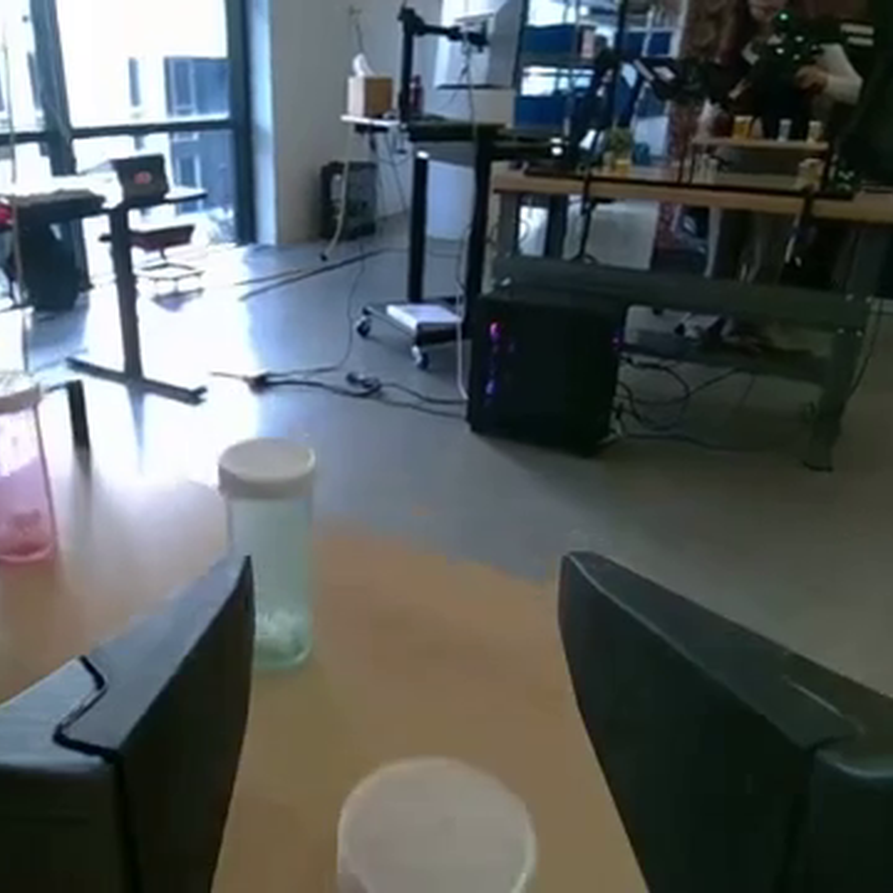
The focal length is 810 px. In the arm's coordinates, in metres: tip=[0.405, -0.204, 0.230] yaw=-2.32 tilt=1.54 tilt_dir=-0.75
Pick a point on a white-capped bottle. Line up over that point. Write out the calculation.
White-capped bottle: pixel (432, 822)
Spot straight below the gripper: (416, 753)
Offset right in the picture ≈ 0.001 m
Offset up in the picture ≈ -0.013 m
Picture right, in the arm's axes = (cos(yaw), sin(yaw)) = (cos(-2.32), sin(-2.32)) = (-0.681, -0.732)
Picture up, in the arm's axes = (-sin(yaw), cos(yaw)) = (0.732, -0.681)
Move = offset right × picture right + offset up × picture up = 0.001 × (-0.681, -0.732) + (-0.013) × (0.732, -0.681) = (-0.010, 0.008) m
Goal = tip + move = (0.405, -0.204) + (-0.010, 0.008) = (0.395, -0.196) m
Length of the move = √((-0.010)² + 0.008²) = 0.013 m
Lined up already (within 0.02 m)? 0.013 < 0.02, so yes
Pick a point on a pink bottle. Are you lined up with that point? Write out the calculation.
Pink bottle: pixel (11, 465)
Spot straight below the gripper: (416, 753)
Offset right in the picture ≈ -0.124 m
Offset up in the picture ≈ 0.152 m
Picture right, in the arm's axes = (cos(yaw), sin(yaw)) = (cos(-2.32), sin(-2.32)) = (-0.681, -0.732)
Picture up, in the arm's axes = (-sin(yaw), cos(yaw)) = (0.732, -0.681)
Move = offset right × picture right + offset up × picture up = -0.124 × (-0.681, -0.732) + 0.152 × (0.732, -0.681) = (0.196, -0.013) m
Goal = tip + move = (0.405, -0.204) + (0.196, -0.013) = (0.601, -0.217) m
Length of the move = √(0.196² + (-0.013)²) = 0.196 m
Lined up (within 0.02 m)? 0.196 ≥ 0.02, so no
